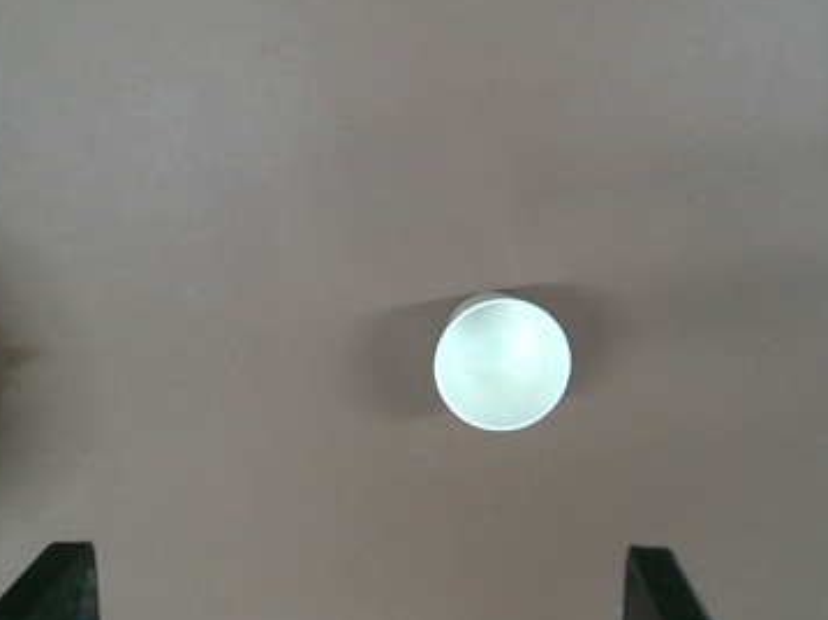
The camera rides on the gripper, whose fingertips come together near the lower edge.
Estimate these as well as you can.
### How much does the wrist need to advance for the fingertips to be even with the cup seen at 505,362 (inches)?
The fingertips would draw even with the cup seen at 505,362 after a forward move of 14.6in.

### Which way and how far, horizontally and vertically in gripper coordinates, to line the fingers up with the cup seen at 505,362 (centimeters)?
To center the cup seen at 505,362 on the tool axis, the gripper moves 6.2cm to the right and 3.4cm down.

